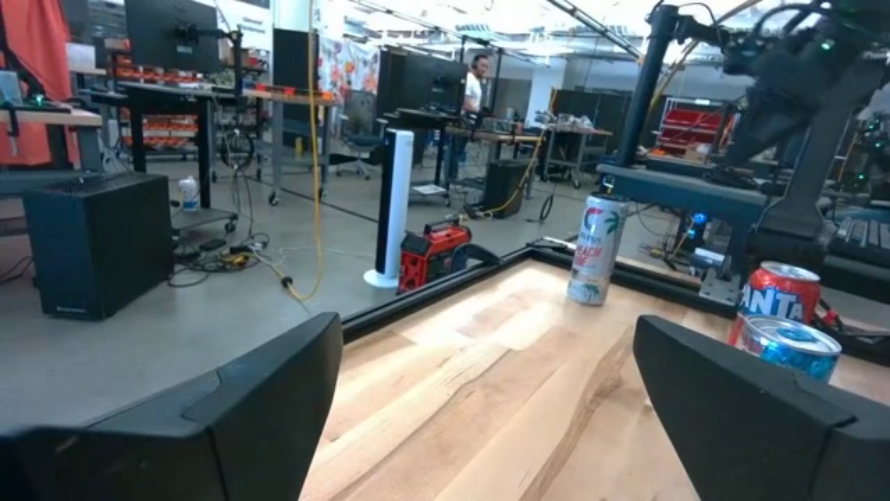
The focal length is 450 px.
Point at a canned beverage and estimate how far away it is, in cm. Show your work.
Position in the image: (604, 216)
Edge pixels: (578, 244), (617, 254)
Size in the image = √((617 - 578)² + (254 - 244)²) = 40 px
Physical size ≈ 5.6 cm
Depth = focal length × physical size / size in the image = 450 × 5.6 / 40 = 63.0 cm
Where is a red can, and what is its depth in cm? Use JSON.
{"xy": [780, 292], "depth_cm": 47.9}
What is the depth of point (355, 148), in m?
4.875
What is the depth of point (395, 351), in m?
0.462
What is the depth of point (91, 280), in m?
1.843
